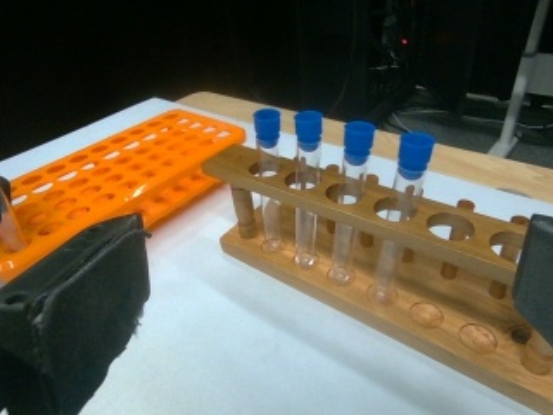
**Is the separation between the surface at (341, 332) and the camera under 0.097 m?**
no

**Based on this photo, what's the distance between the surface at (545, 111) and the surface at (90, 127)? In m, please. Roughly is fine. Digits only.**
2.03

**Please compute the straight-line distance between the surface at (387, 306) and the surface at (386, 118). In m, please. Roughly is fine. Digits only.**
1.82

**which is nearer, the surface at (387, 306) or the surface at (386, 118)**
surface at (387, 306)

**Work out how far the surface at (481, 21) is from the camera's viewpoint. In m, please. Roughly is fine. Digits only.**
1.36

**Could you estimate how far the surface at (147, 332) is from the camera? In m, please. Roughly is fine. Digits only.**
0.26

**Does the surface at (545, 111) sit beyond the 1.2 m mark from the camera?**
yes

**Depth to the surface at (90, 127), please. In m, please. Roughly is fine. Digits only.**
0.56

